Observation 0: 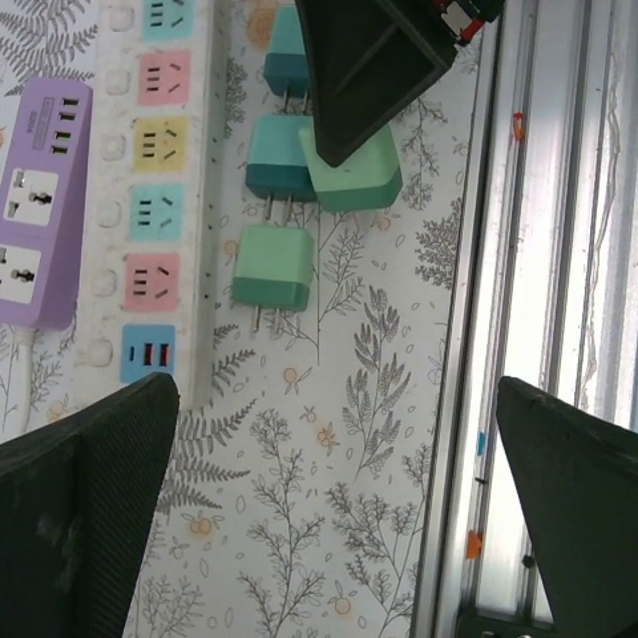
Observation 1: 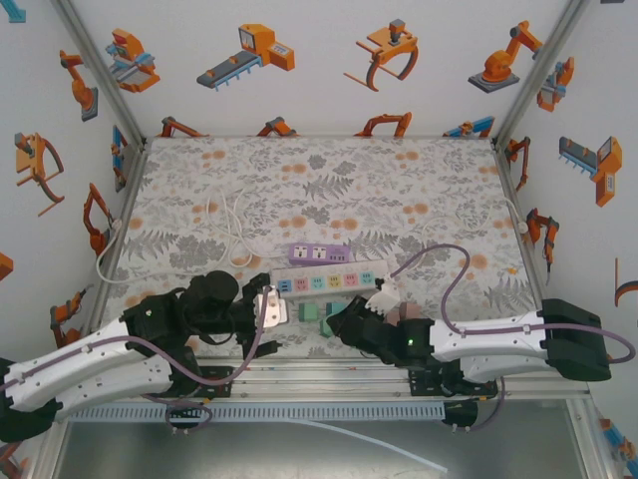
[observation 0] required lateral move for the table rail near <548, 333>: Right.
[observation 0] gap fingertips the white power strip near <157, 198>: 21.0 centimeters.
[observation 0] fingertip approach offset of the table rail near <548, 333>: 10.2 centimeters.
